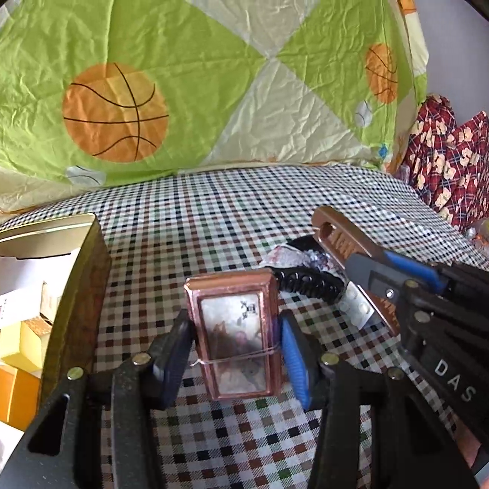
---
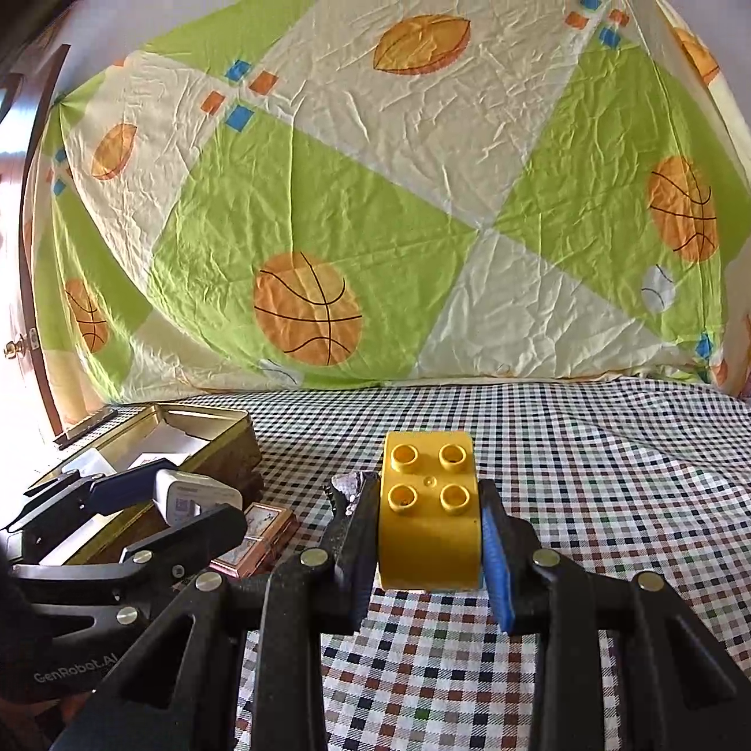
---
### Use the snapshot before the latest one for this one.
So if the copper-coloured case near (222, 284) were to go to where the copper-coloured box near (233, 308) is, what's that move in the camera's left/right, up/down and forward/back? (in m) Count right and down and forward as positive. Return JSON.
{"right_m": 0.005, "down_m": 0.011, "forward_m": 0.001}

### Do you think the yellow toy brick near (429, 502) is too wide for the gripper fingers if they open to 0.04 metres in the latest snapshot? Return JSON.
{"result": false}

